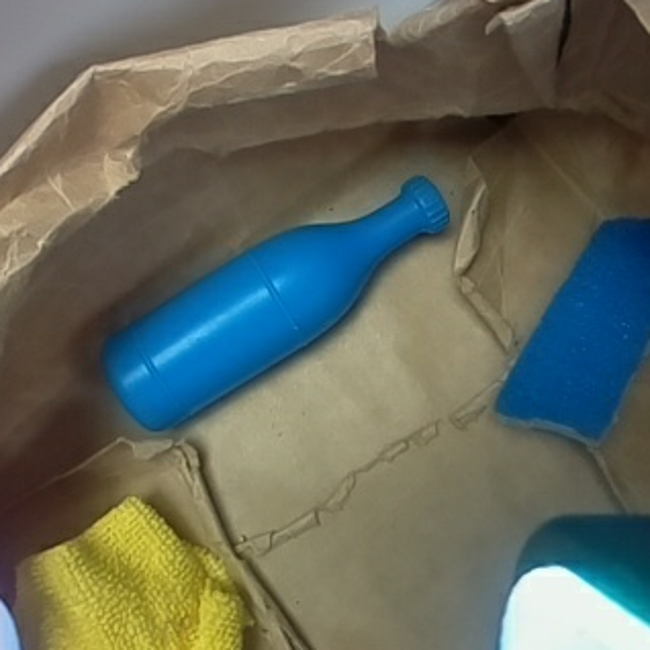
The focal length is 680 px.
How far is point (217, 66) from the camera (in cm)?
13.1
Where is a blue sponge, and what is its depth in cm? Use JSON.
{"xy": [601, 330], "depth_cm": 17.9}
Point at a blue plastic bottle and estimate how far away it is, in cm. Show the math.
Location: (252, 311)
Opposite edges: (119, 397), (441, 194)
Apparent span = sqrt((441 - 119)^2 + (397 - 194)^2) = 381 px
Actual span ≈ 11.0 cm
Depth = focal length * actual span / apparent span = 680 * 11.0 / 381 = 19.6 cm
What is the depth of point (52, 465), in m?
0.220
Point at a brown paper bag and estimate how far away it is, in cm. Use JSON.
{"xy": [231, 68], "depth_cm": 13.1}
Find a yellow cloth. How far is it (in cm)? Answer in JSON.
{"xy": [137, 648], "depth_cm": 17.9}
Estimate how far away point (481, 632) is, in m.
0.198
